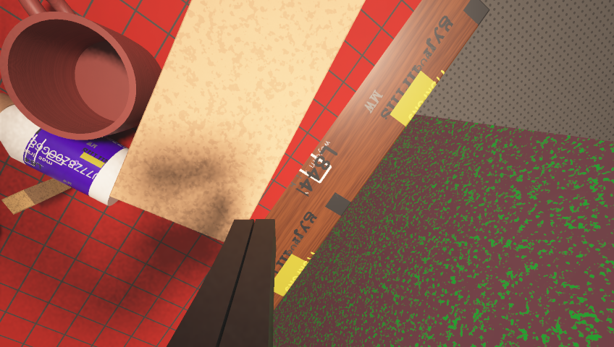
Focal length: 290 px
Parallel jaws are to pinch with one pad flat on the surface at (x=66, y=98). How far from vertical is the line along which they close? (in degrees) 87
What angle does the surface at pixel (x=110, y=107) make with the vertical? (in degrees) 90
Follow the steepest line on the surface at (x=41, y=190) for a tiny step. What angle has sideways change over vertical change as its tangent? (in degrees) 0
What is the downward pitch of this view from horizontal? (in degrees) 73
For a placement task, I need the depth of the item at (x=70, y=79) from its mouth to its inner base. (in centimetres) 6.2
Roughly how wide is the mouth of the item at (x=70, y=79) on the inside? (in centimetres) 7.1
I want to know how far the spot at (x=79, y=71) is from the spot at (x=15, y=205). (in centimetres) 11.5
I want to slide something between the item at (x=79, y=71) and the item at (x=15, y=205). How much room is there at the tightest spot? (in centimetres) 5.6
